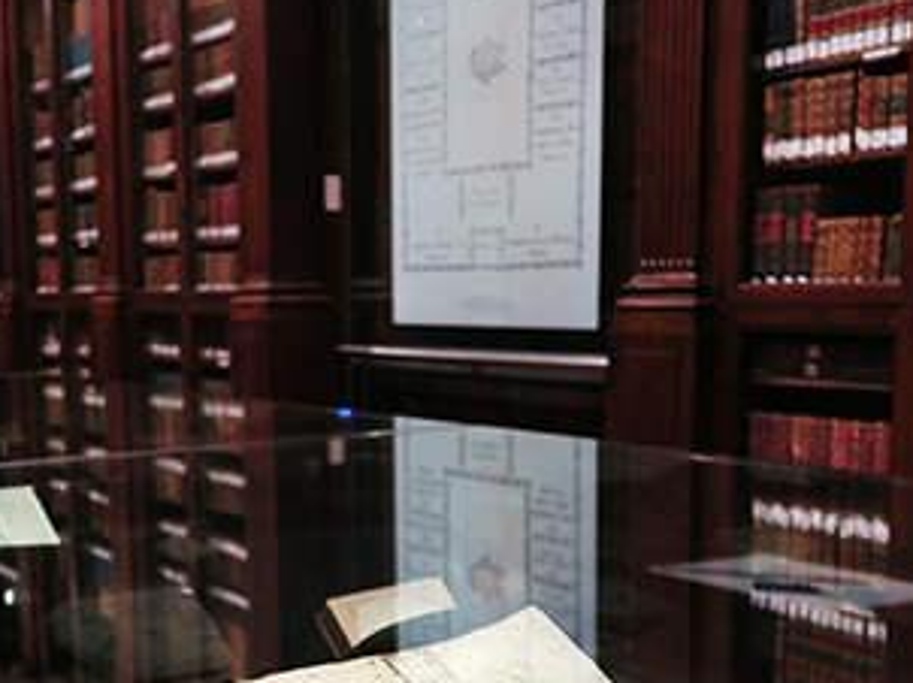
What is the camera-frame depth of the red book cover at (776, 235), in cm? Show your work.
Edges: (776, 187), (774, 283)
Physical size across the line of sight ~ 27.6 cm
Size in the image = sqrt((776 - 774)**2 + (283 - 187)**2) = 96 px
Focal length ~ 1290 px
Depth = focal length * physical size / size in the image = 1290 * 27.6 / 96 = 370.9 cm
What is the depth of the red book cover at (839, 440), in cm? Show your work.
Edges: (841, 418), (840, 469)
Physical size across the line of sight ~ 14.4 cm
Size in the image = sqrt((841 - 840)**2 + (469 - 418)**2) = 51 px
Depth = focal length * physical size / size in the image = 1290 * 14.4 / 51 = 364.2 cm
